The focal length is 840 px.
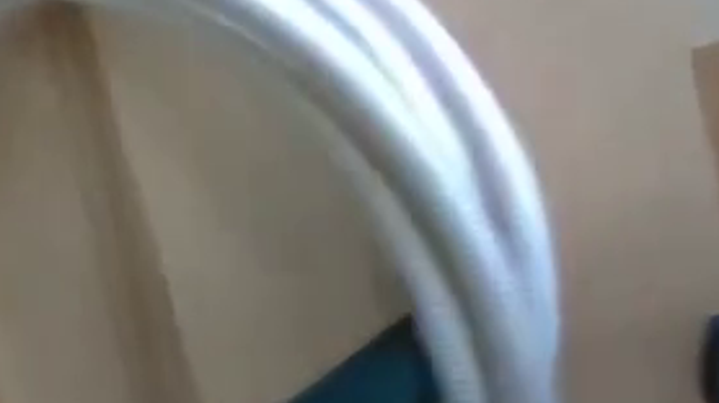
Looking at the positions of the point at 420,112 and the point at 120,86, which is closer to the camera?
the point at 420,112

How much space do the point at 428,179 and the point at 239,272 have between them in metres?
0.030

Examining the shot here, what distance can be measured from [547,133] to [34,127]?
6.9 cm

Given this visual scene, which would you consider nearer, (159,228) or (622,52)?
(622,52)

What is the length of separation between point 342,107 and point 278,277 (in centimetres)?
2.4

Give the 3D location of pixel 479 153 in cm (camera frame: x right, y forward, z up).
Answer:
(1.3, 8.8, 0.5)

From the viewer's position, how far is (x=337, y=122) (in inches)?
3.72

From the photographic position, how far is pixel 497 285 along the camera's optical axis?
84 mm

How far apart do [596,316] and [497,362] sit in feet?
0.043

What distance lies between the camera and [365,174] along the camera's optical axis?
9.4 centimetres

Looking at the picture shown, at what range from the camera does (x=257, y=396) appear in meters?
0.108

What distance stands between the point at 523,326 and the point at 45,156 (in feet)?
0.228

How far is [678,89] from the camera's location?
3.21 inches

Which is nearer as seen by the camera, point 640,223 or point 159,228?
point 640,223

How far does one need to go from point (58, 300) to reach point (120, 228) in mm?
15

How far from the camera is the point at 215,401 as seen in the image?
11.1cm

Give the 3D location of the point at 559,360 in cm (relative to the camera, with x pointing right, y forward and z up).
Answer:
(2.2, 9.1, -1.8)

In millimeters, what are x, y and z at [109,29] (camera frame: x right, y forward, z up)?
(-31, 113, 22)

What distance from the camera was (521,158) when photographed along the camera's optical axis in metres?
0.088

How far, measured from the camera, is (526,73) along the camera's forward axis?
87 mm

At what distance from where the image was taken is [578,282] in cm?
8.9
